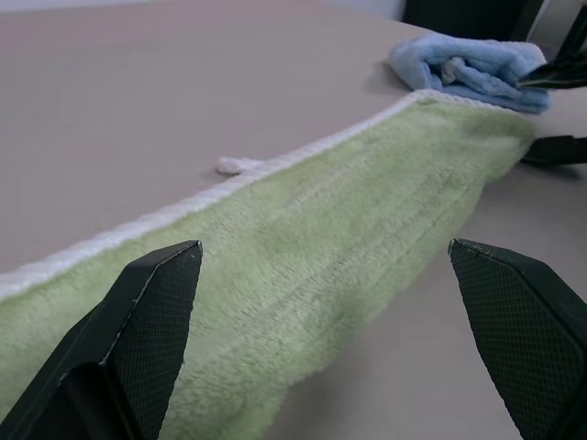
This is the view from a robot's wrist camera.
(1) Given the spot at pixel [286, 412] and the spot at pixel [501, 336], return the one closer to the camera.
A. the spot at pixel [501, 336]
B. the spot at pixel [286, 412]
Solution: A
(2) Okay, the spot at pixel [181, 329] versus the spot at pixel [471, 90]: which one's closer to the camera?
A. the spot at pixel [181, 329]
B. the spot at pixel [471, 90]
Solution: A
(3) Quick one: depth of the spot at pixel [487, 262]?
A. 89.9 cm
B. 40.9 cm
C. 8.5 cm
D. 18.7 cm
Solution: C
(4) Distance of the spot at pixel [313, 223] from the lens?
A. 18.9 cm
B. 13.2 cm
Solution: A
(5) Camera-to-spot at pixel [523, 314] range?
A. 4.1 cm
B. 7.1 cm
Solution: B
